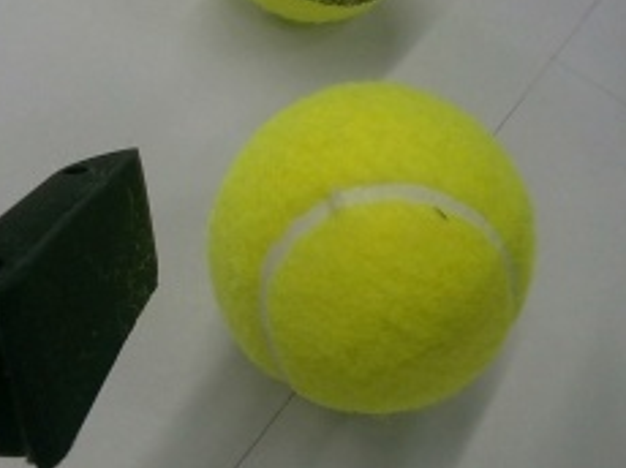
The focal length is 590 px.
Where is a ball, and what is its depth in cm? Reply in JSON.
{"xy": [374, 243], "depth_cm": 9.3}
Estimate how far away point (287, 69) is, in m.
0.185
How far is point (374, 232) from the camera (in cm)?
9.3
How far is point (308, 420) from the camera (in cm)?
13.6
